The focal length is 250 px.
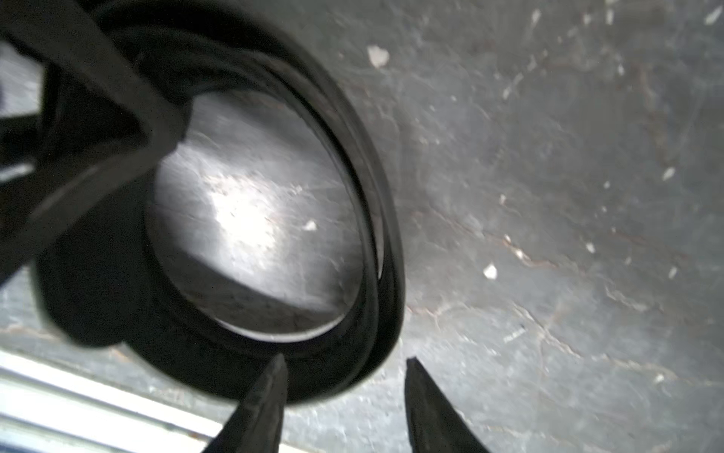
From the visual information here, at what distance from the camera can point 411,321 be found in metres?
0.14

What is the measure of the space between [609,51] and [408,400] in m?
0.16

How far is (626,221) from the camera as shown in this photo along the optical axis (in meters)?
0.13

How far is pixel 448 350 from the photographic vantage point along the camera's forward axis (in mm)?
149

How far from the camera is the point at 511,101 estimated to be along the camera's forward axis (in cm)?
11.1

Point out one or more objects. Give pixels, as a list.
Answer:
- coiled belt [375,236]

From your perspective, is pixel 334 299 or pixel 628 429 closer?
pixel 334 299

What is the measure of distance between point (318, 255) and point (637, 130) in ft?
0.53

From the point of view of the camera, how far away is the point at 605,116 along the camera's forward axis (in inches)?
4.58

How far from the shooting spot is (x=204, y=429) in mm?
150

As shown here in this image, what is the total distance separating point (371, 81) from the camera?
0.10 m

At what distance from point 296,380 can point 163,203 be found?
0.10 m

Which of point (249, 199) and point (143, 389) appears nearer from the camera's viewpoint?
point (249, 199)

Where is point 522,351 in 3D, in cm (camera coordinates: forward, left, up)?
(15.4, -10.5, -7.1)

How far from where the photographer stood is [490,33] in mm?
102

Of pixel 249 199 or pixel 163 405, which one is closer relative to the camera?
pixel 249 199

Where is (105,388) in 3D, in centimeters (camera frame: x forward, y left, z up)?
(13.6, 13.1, -8.1)
